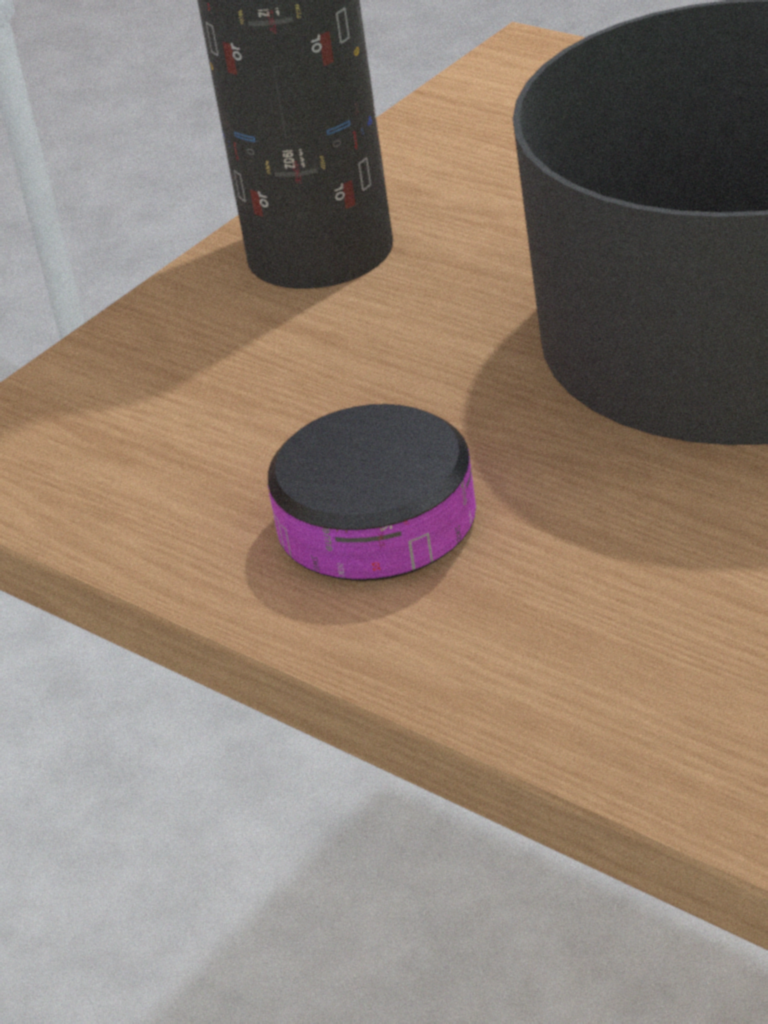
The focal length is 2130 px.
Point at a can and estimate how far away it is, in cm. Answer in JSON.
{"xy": [372, 492], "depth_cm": 86.4}
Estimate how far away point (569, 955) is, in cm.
153.7
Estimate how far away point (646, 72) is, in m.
1.011
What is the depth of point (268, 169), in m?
1.025
